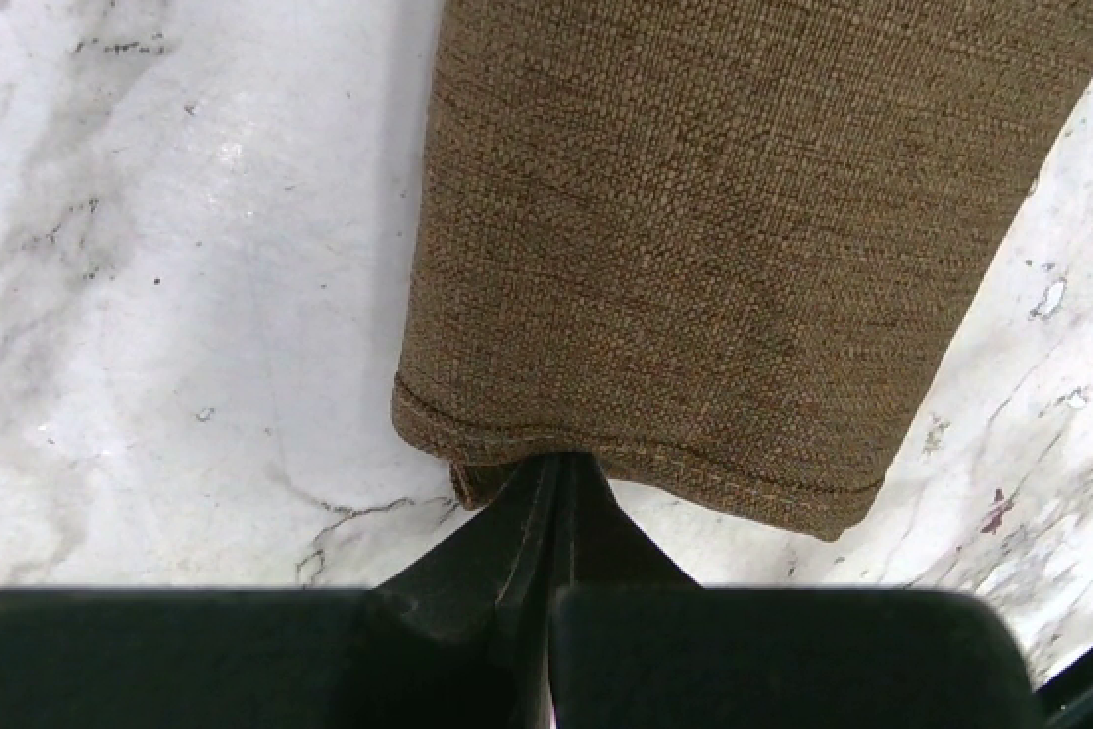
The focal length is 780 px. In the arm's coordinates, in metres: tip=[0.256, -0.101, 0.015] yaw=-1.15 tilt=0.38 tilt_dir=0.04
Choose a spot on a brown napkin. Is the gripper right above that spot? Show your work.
Brown napkin: at (747, 115)
Spot straight below the gripper: (561, 448)
Offset right in the picture ~ 0.025 m
Offset up in the picture ~ 0.068 m
Picture right, in the arm's axes = (cos(yaw), sin(yaw)) = (cos(-1.15), sin(-1.15)) = (0.408, -0.913)
Picture up, in the arm's axes = (-sin(yaw), cos(yaw)) = (0.913, 0.408)
Move = offset right * picture right + offset up * picture up = 0.025 * (0.408, -0.913) + 0.068 * (0.913, 0.408) = (0.072, 0.005) m
Goal = tip + move = (0.256, -0.101) + (0.072, 0.005) = (0.328, -0.096) m
Length of the move = sqrt(0.072**2 + 0.005**2) = 0.072 m
Lined up (within 0.02 m)? 0.072 >= 0.02, so no
